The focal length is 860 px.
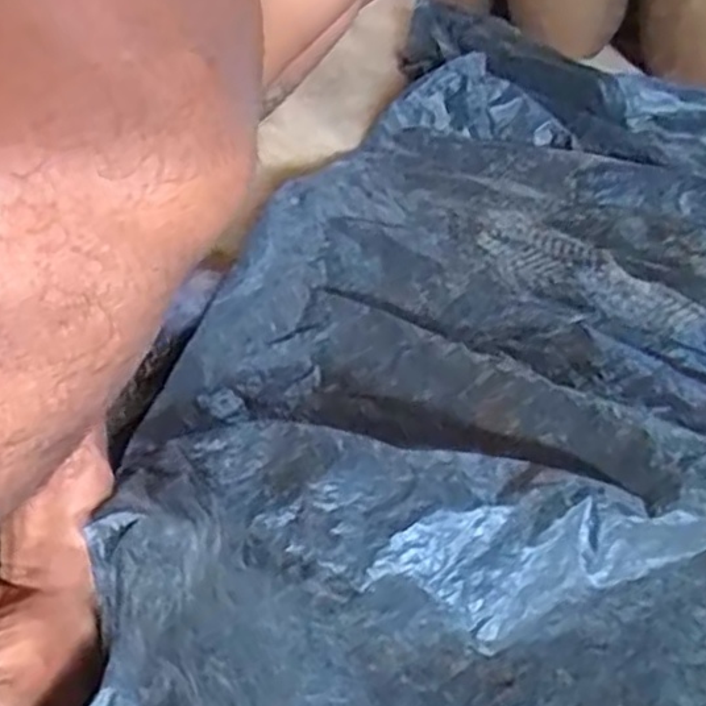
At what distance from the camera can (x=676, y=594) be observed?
54.1 cm

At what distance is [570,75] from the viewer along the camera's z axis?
3.761ft

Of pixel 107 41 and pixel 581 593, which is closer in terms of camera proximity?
pixel 107 41

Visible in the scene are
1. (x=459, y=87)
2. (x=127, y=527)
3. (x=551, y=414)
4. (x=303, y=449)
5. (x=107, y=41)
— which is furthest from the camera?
(x=459, y=87)

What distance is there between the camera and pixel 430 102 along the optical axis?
108.8cm

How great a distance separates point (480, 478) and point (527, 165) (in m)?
0.568

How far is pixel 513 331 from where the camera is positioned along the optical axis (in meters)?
0.764

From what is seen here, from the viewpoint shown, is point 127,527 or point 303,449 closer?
point 127,527

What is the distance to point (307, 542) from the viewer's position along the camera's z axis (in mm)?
536

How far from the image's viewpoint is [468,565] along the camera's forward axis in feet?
1.748

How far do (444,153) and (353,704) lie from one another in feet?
2.383

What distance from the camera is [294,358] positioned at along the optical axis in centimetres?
70.6

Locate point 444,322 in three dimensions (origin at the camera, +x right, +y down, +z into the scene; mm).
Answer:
(85, -28, 786)

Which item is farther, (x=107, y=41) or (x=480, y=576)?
(x=480, y=576)

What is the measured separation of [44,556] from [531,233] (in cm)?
67.1

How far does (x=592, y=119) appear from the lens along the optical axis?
3.606ft

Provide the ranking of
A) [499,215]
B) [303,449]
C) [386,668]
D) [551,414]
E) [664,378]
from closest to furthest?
[386,668], [303,449], [551,414], [664,378], [499,215]

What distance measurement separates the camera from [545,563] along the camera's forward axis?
1.752ft

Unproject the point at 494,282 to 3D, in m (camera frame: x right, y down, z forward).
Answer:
(0.138, -0.068, 0.829)

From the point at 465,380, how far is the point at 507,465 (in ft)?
0.399

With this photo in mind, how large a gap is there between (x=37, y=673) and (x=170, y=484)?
6.22 inches

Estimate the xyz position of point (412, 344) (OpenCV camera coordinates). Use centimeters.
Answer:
(5.1, -0.7, 71.4)

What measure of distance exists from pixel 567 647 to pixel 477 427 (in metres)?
0.178
